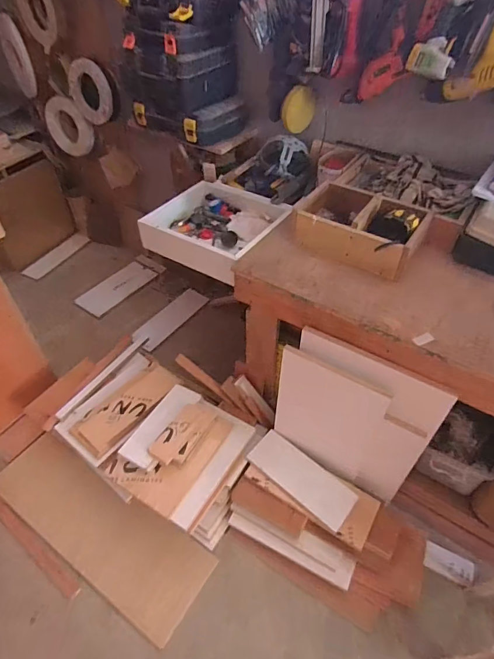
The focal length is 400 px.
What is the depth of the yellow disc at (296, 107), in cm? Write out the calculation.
Opposite edges: (298, 85), (298, 134)
Actual size ~ 17.2 cm
Size in the image = 134 - 85 = 49 px
Depth = focal length * actual size / size in the image = 400 * 17.2 / 49 = 140.4 cm
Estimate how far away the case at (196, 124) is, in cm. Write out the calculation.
Opposite edges: (135, 122), (247, 117)
Actual size ~ 43.6 cm
Size in the image = sqrt((247 - 135)**2 + (122 - 117)**2) = 112 px
Depth = focal length * actual size / size in the image = 400 * 43.6 / 112 = 155.7 cm
